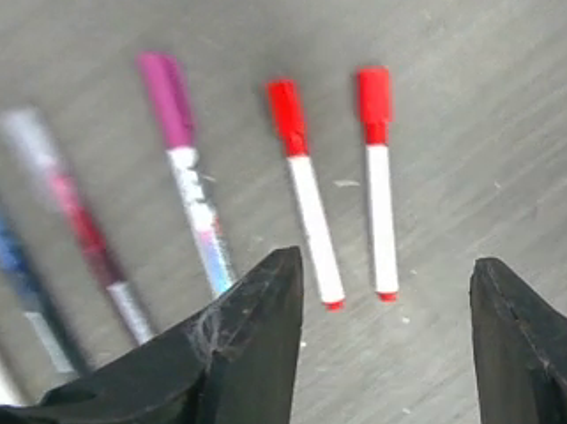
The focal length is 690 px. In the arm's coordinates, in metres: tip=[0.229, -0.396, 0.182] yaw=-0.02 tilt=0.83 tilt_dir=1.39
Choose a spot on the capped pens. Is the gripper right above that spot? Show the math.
Capped pens: pixel (308, 205)
Spot straight below the gripper: (319, 195)
Gap right in the image ≈ -0.005 m
Gap up in the image ≈ -0.005 m
Image right, in the arm's axes = (cos(yaw), sin(yaw)) = (cos(-0.02), sin(-0.02)) = (1.000, -0.020)
Image up, in the arm's axes = (-sin(yaw), cos(yaw)) = (0.020, 1.000)
Move = gap right * image right + gap up * image up = -0.005 * (1.000, -0.020) + (-0.005) * (0.020, 1.000) = (-0.005, -0.005) m
New position = tip + move = (0.229, -0.396) + (-0.005, -0.005) = (0.224, -0.401) m
Distance to move = sqrt((-0.005)^2 + (-0.005)^2) = 0.007 m
Lined up (within 0.02 m)? 0.007 < 0.02, so yes
